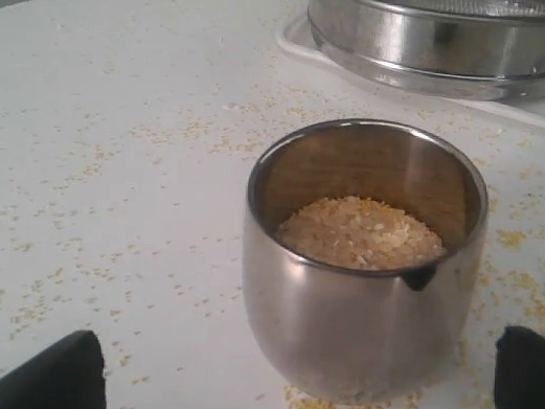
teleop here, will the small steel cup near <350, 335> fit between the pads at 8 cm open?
Yes.

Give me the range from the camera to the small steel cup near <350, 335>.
0.139 m.

